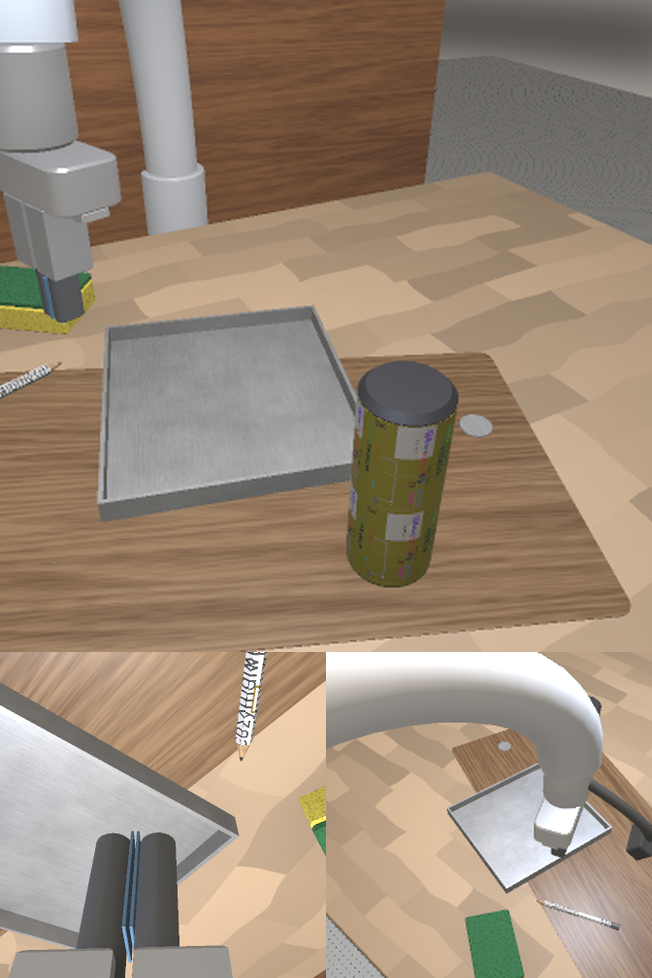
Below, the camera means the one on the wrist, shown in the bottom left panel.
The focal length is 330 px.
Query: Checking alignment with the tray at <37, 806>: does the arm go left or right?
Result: left
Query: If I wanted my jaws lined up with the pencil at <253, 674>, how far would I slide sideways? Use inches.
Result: 2.0 inches right
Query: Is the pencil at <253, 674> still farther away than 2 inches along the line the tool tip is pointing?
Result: yes
